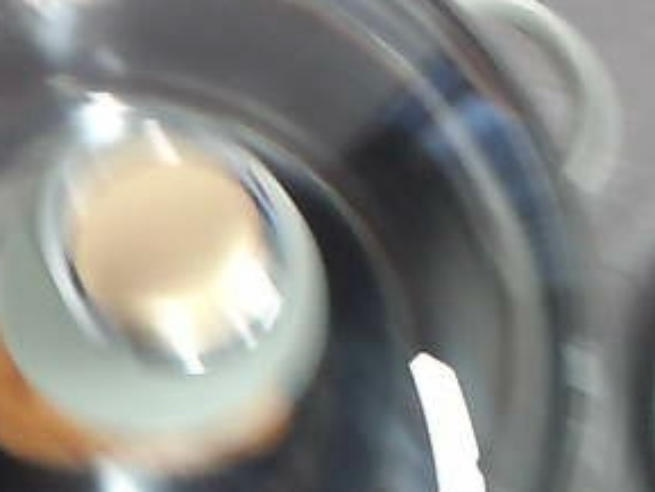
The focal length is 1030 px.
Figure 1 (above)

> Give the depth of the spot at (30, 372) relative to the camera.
~0.214 metres
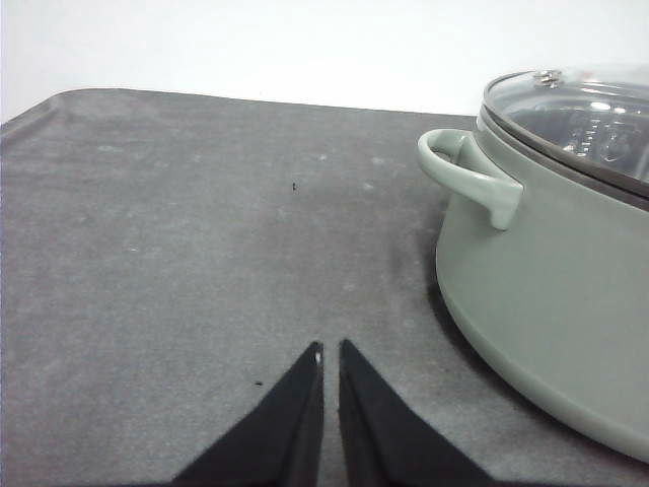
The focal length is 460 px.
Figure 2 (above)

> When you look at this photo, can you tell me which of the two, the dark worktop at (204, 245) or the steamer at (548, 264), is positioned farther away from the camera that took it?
The dark worktop
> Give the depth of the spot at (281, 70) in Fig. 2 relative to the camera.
~0.693 metres
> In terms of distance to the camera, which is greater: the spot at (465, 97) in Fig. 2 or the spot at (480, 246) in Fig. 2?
The spot at (465, 97) in Fig. 2
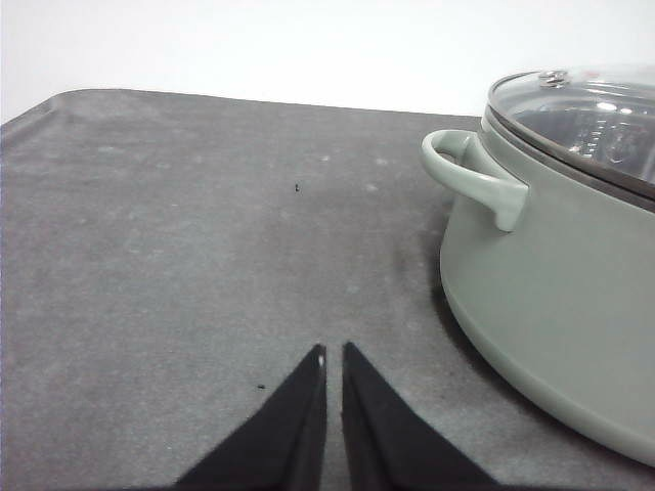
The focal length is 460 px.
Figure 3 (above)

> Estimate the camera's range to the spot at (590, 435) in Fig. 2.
~0.229 metres
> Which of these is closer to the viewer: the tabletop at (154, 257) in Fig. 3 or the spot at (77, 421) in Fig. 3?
The spot at (77, 421) in Fig. 3
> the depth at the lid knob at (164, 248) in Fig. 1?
~0.201 metres
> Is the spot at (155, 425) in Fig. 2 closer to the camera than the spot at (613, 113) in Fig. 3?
Yep
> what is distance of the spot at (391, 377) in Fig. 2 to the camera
~0.271 metres
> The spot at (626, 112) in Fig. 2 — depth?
~0.341 metres
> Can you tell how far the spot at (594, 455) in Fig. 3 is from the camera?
~0.239 metres
